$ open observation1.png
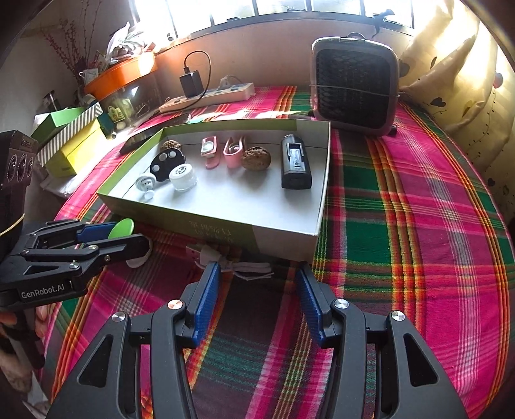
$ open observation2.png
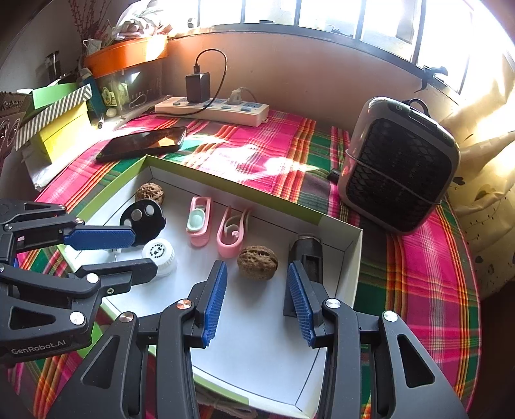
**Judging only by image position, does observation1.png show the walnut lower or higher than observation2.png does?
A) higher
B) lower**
A

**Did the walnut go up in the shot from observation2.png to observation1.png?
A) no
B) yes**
B

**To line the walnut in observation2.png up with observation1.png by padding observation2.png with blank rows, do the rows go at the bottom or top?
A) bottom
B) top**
A

